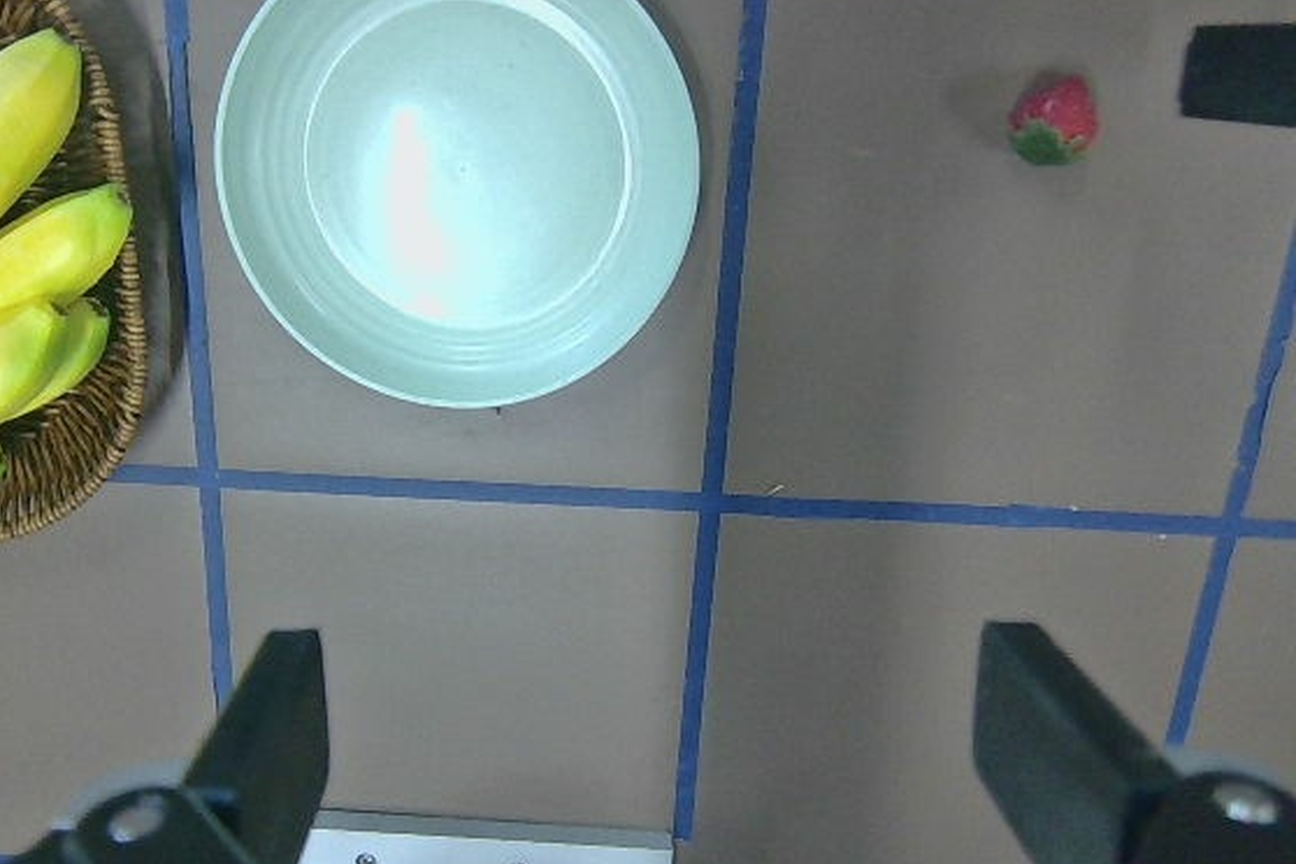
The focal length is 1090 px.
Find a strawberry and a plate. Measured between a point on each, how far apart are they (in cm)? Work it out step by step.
Strawberry: pixel (1050, 124), depth ≈ 41.9 cm
Plate: pixel (456, 152), depth ≈ 45.4 cm
Gap in the image plane ≈ 23.3 cm
Depth gap = 45.4 - 41.9 = 3.5 cm
Total distance = sqrt(gap in the image plane^2 + depth gap^2) = sqrt(23.3^2 + 3.5^2) = 23.6 cm
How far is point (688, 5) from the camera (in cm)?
43.8
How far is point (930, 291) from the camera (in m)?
0.47
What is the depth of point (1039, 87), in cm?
44.2
